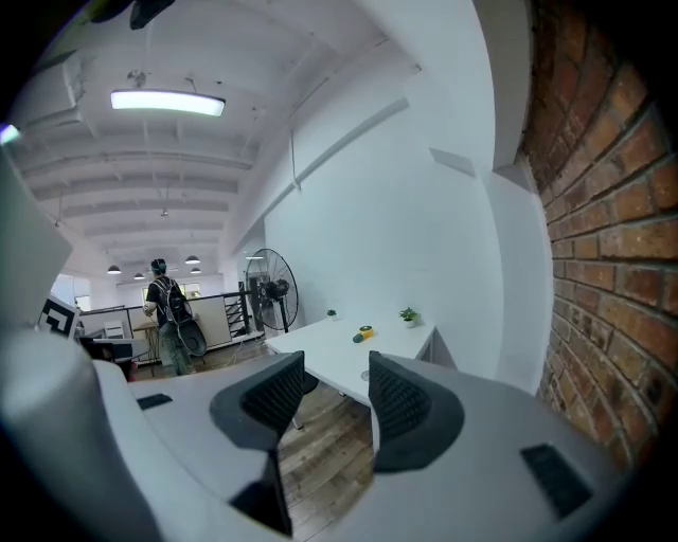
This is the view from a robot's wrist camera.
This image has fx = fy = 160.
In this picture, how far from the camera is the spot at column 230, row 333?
Roughly 2513 mm from the viewpoint.

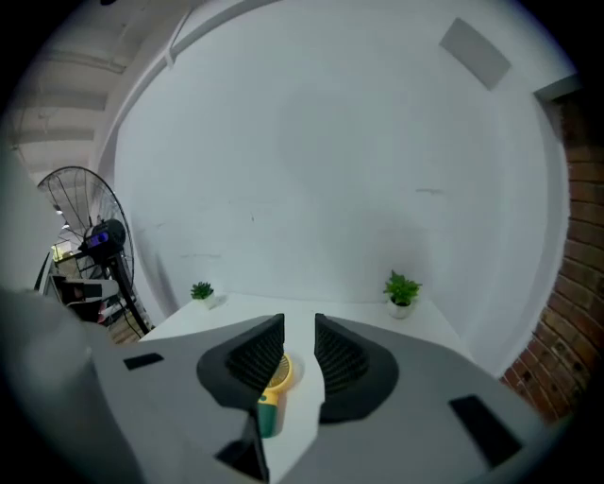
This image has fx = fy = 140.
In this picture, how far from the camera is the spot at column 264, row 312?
Roughly 367 mm from the viewpoint.

